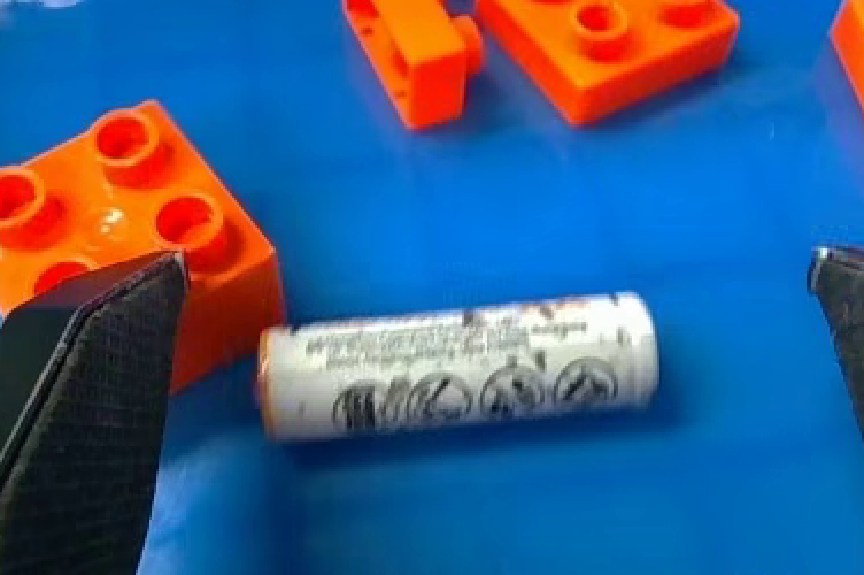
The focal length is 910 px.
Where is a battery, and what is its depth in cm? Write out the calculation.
Pixel: (557, 357)
Edge pixels: (258, 387), (655, 347)
Size in the image = sqrt((655 - 258)^2 + (387 - 347)^2) = 399 px
Real size ≈ 4.9 cm
Depth = focal length * real size / size in the image = 910 * 4.9 / 399 = 11.2 cm
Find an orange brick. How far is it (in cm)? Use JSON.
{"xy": [603, 17], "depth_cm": 15.0}
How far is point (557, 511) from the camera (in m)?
0.111
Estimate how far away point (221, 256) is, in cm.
11.5
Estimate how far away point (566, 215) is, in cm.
13.7
